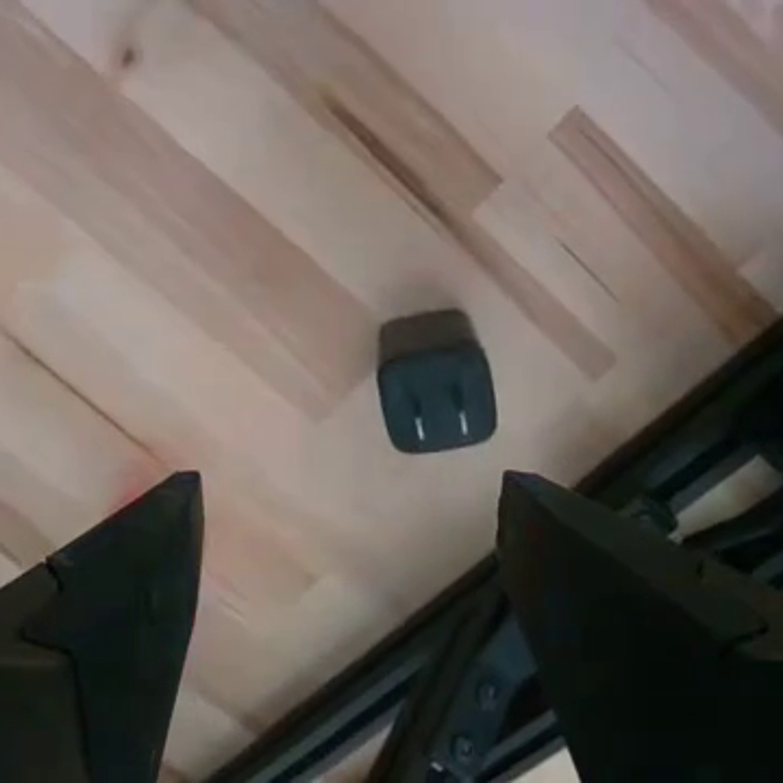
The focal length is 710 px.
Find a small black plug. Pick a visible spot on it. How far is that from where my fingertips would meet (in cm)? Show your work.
Where the fingertips would meet: at (365, 507), depth ≈ 10.9 cm
Small black plug: at (438, 390), depth ≈ 20.0 cm
Ahead = object depth − fingertip depth = 20.0 − 10.9 = 9.1 cm
Right of the fingertips ≈ 2.9 cm
Down from the fingertips ≈ -1.7 cm
Total distance = √(ahead² + right² + down²) = √(9.1² + 2.9² + (-1.7)²) = 9.7 cm
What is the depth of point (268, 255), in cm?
23.0
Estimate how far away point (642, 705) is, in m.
0.07
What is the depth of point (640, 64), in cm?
19.7
